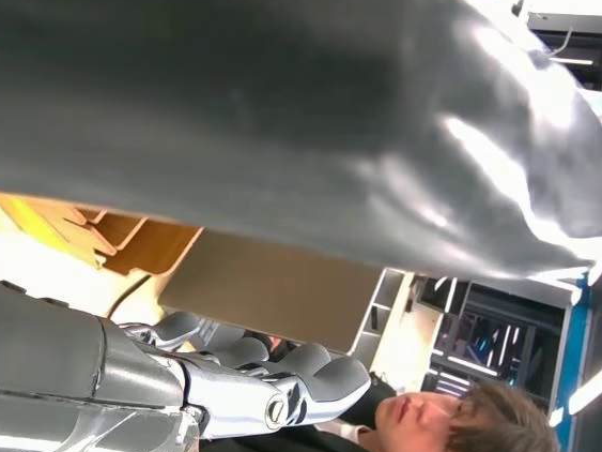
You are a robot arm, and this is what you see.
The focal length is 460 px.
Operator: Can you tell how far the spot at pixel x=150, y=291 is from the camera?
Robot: 51.9 cm.
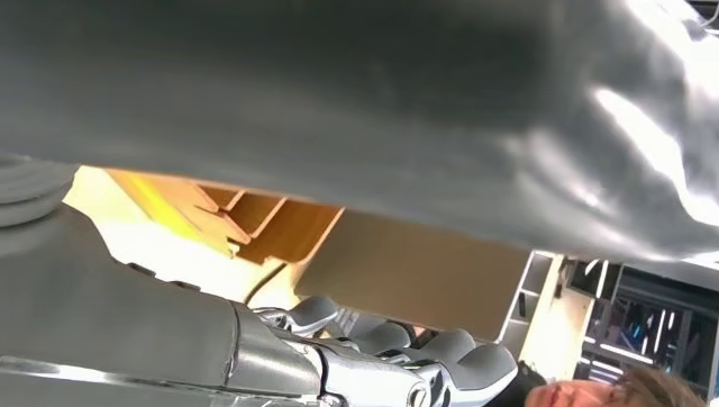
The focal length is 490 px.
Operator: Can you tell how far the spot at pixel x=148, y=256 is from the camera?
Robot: 38.4 cm.
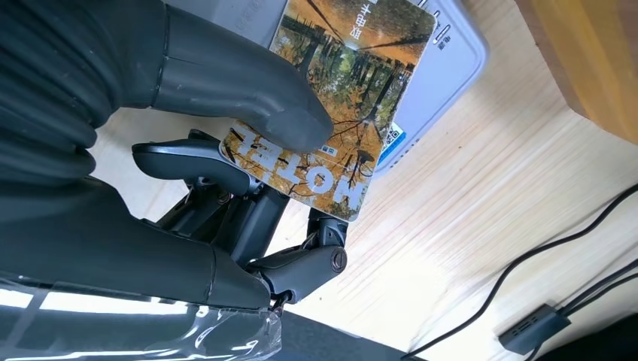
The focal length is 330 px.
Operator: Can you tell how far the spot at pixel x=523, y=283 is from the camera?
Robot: 33.0 cm.
